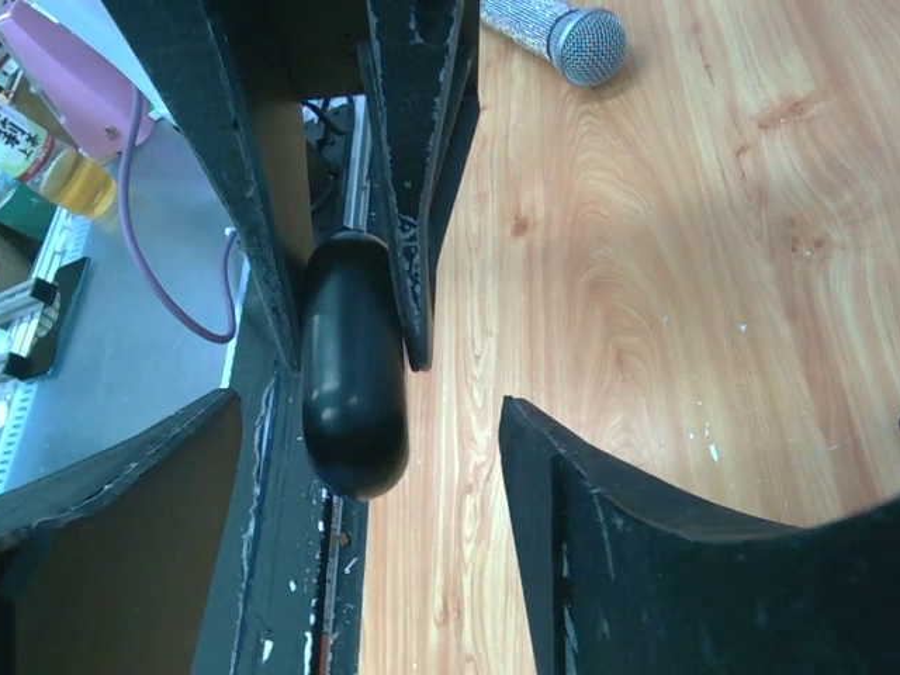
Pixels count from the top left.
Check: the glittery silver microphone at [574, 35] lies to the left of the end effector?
no
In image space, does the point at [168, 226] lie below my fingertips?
no
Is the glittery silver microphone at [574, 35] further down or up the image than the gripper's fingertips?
up
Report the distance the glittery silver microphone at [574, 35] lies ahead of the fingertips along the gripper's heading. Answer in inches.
13.3in
